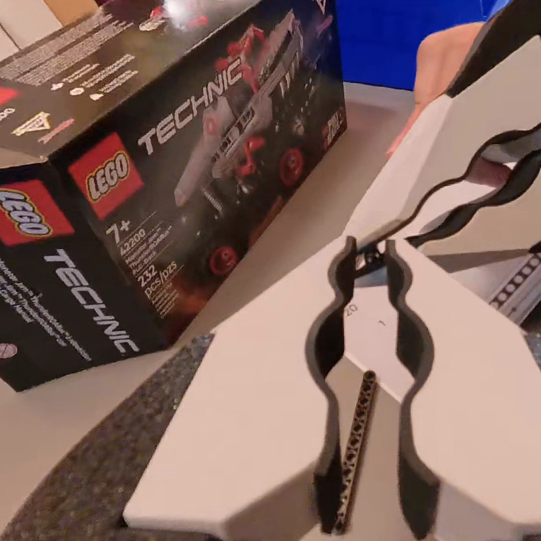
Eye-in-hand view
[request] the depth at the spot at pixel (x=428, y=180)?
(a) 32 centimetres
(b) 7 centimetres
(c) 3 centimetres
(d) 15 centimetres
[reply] d
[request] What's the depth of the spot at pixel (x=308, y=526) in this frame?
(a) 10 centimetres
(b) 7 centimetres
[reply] b
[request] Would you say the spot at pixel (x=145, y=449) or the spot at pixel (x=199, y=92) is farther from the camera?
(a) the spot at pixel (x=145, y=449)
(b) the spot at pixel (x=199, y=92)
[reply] b
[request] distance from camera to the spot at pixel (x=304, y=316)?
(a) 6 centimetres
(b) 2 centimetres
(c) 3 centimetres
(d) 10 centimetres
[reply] d
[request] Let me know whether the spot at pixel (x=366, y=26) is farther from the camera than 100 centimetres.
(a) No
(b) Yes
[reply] a
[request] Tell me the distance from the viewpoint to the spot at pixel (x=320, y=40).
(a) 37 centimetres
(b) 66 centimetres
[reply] a
